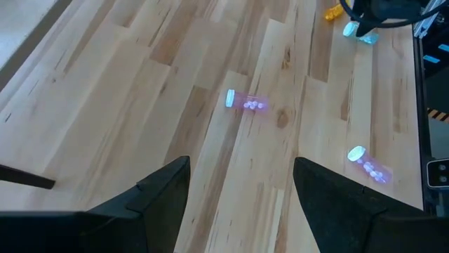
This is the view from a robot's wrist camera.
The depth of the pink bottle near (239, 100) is 14 inches.
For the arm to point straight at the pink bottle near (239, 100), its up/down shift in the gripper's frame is 1 inch down.
